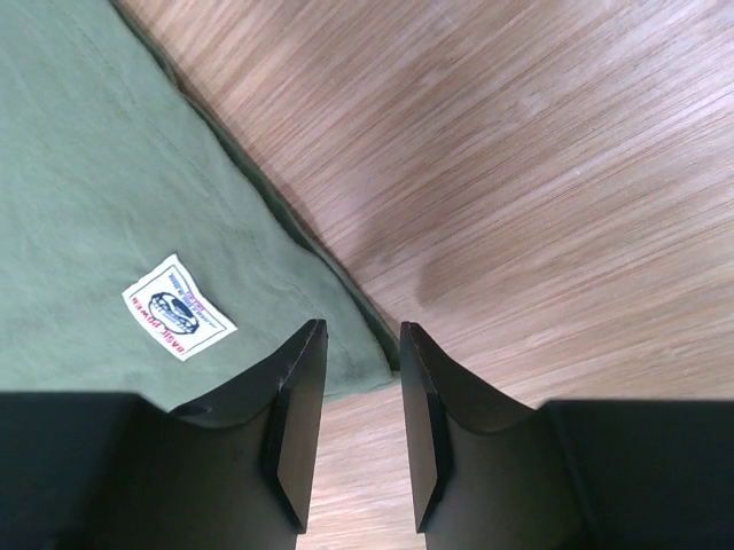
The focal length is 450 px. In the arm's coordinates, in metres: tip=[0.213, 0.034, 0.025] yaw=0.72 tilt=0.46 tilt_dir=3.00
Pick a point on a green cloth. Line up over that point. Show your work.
Green cloth: pixel (120, 180)
Going straight down, the gripper lands at: (375, 302)
Gap right in the image ≈ -0.099 m
Gap up in the image ≈ 0.036 m
Image right, in the arm's axes = (cos(yaw), sin(yaw)) = (cos(0.72), sin(0.72)) = (0.752, 0.659)
Image up, in the arm's axes = (-sin(yaw), cos(yaw)) = (-0.659, 0.752)
Move = gap right × image right + gap up × image up = -0.099 × (0.752, 0.659) + 0.036 × (-0.659, 0.752) = (-0.098, -0.038) m
Target = tip + move = (0.213, 0.034) + (-0.098, -0.038) = (0.115, -0.004) m
Distance to move = √((-0.098)² + (-0.038)²) = 0.105 m
Lined up before the move (within 0.02 m)? 0.105 ≥ 0.02, so no
